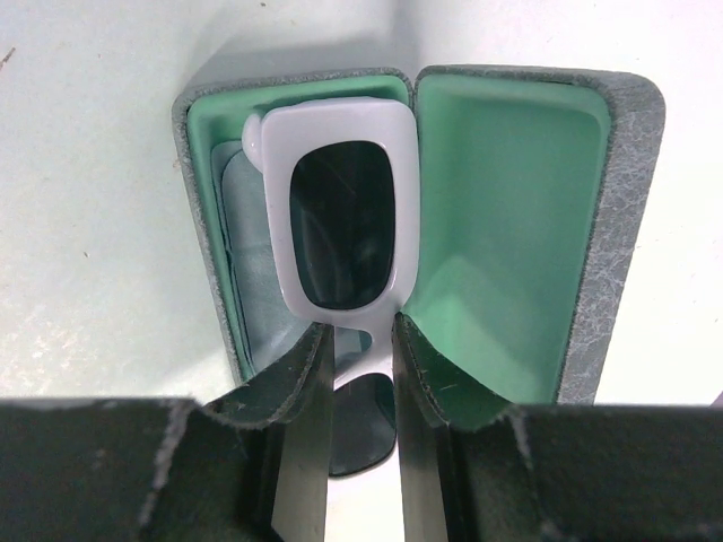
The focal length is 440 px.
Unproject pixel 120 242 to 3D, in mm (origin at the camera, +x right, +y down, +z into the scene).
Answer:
(-71, -7, 126)

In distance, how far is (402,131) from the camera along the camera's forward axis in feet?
0.418

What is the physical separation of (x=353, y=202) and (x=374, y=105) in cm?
2.8

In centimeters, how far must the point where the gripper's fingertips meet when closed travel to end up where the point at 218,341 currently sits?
5.2

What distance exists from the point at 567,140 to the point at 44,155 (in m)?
0.121

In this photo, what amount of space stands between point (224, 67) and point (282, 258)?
5.5 cm

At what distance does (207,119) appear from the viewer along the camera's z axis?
0.370ft

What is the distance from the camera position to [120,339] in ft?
0.448

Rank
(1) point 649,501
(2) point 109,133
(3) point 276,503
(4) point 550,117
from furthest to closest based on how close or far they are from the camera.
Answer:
(2) point 109,133
(4) point 550,117
(3) point 276,503
(1) point 649,501

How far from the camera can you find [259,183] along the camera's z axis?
13.1 cm

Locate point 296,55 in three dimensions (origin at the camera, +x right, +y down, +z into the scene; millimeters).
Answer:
(-22, -63, 132)

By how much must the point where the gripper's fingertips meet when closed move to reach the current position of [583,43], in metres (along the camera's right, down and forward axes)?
(0.091, -0.112, 0.040)

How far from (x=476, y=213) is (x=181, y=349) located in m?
0.104

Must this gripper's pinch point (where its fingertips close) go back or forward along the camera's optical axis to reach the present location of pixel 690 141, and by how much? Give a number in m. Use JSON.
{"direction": "forward", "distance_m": 0.108}

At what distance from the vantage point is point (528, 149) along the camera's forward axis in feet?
0.319

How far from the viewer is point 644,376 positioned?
1.189ft

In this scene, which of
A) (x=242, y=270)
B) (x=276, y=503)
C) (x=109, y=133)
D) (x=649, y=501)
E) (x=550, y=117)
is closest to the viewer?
(x=649, y=501)

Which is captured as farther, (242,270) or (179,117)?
(242,270)

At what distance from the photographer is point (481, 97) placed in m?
0.107

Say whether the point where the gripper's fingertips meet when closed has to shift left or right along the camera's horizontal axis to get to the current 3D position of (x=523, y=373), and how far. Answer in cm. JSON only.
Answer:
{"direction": "right", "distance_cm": 4.2}

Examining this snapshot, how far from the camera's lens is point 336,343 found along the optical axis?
146 millimetres

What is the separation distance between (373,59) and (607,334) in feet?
0.354

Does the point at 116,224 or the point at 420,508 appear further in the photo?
the point at 116,224

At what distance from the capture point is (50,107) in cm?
10.7

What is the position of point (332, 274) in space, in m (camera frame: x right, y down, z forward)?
(-0.011, 0.002, 0.138)

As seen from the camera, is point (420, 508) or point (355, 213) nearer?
point (420, 508)
